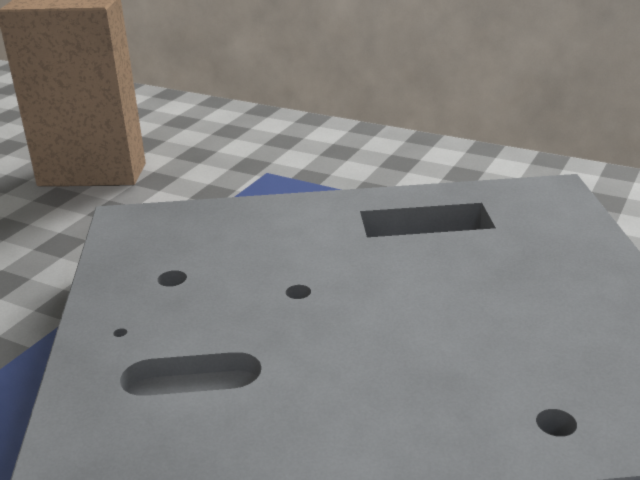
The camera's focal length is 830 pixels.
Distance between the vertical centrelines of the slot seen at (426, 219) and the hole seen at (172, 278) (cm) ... 9.0
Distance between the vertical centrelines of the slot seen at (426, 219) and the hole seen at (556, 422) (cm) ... 10.4
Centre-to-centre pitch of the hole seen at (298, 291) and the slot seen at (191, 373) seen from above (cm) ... 4.7
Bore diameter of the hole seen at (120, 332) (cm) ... 0.4
